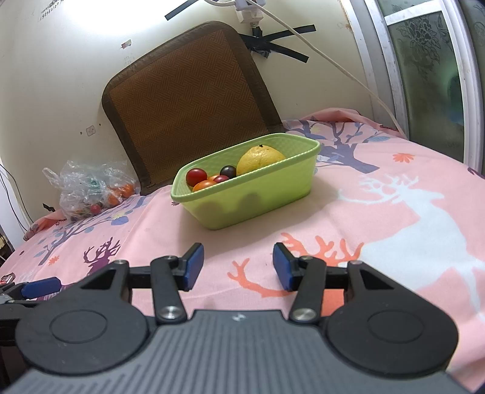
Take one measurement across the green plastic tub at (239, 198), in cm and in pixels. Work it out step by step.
True size ≈ 14.4 cm
Edge pixels: (181, 203), (316, 155)
Size in pixels = √((316 − 181)² + (203 − 155)²) = 143 px
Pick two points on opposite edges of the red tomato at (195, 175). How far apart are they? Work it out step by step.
True size ≈ 2.9 cm
Edge pixels: (186, 181), (204, 171)
Size in pixels = √((204 − 186)² + (181 − 171)²) = 21 px
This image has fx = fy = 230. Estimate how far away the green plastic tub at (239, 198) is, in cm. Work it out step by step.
Depth = focal length × true size ÷ size in pixels = 230 × 14.4 ÷ 143 = 23.2 cm
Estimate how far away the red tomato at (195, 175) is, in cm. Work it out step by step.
Depth = focal length × true size ÷ size in pixels = 230 × 2.9 ÷ 21 = 31.8 cm
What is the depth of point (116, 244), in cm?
29.2
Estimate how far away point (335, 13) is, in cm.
38.9
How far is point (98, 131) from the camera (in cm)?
52.5
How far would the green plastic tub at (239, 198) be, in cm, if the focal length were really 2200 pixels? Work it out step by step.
Depth = focal length × true size ÷ size in pixels = 2200 × 14.4 ÷ 143 = 221.5 cm
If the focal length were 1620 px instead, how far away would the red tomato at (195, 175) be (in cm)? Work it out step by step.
Depth = focal length × true size ÷ size in pixels = 1620 × 2.9 ÷ 21 = 223.7 cm
